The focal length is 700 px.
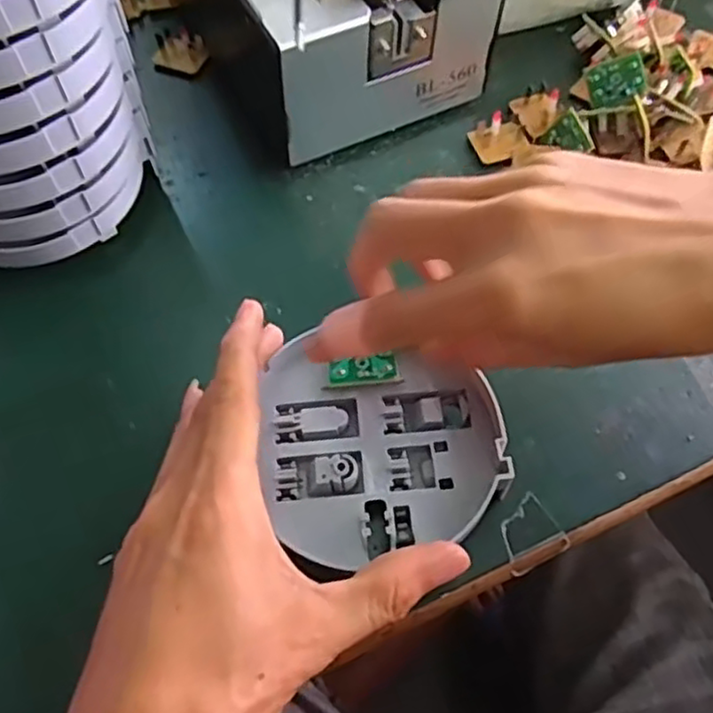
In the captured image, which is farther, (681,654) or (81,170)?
(681,654)

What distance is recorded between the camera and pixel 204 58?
0.416 meters

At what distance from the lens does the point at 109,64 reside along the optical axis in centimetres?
31.0

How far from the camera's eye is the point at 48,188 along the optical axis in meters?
0.301

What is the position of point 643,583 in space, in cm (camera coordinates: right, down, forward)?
(20.7, 16.3, 50.5)

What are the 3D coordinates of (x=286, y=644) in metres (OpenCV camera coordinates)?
(-0.022, 0.089, 0.217)

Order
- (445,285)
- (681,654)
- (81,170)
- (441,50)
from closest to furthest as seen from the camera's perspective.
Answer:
1. (445,285)
2. (81,170)
3. (441,50)
4. (681,654)

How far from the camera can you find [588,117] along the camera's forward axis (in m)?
0.383

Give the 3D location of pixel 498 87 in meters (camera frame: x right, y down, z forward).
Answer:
(0.085, -0.161, 0.418)

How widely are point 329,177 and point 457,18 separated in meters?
0.101

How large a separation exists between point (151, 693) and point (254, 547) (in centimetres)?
5.0

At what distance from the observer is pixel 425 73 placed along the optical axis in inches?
14.46

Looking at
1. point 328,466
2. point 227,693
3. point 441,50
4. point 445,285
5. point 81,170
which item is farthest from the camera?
point 441,50

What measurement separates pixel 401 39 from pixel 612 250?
185 millimetres

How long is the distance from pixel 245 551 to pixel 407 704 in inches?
34.32

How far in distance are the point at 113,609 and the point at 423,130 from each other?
29.4 centimetres

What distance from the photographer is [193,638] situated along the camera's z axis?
20.5cm

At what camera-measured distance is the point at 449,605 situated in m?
0.270

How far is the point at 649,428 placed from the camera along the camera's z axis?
1.003 ft

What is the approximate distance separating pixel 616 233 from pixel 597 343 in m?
0.037

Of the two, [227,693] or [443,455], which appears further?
[443,455]

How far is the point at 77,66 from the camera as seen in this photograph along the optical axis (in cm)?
28.9

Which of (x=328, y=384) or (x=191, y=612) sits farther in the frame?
(x=328, y=384)
